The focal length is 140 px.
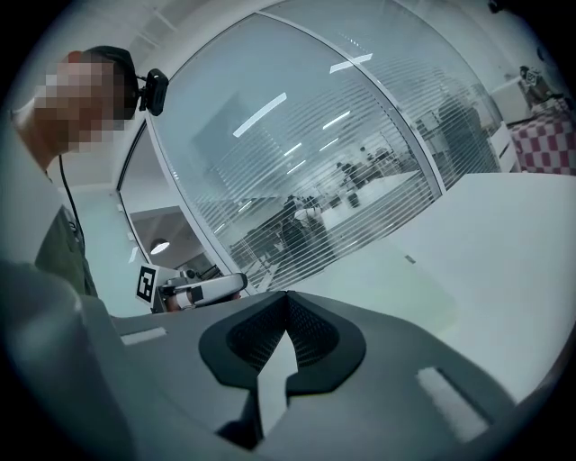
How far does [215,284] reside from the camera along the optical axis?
167 mm

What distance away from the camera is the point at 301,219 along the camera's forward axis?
57.6cm

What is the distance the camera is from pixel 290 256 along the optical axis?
24.51 inches

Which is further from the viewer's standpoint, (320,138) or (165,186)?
(165,186)

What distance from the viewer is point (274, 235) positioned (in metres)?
0.612

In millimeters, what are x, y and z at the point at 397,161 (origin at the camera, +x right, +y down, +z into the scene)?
(443, -262, 443)

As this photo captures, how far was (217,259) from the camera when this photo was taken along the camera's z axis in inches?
25.81

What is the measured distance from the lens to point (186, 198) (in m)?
0.629

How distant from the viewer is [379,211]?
0.507m

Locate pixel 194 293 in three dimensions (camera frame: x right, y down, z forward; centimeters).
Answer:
(-13.1, 9.5, 15.5)

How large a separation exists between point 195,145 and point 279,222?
0.599 m

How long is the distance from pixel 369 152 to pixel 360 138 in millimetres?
68

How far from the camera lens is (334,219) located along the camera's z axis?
55.2 cm

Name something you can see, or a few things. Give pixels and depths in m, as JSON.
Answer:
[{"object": "pale slab", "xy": [396, 288], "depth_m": 0.232}]

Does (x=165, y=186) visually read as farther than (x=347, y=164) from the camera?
Yes

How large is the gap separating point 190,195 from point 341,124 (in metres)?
0.797

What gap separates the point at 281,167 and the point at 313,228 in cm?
28.8

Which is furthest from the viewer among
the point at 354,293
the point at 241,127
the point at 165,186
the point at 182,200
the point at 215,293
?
the point at 165,186
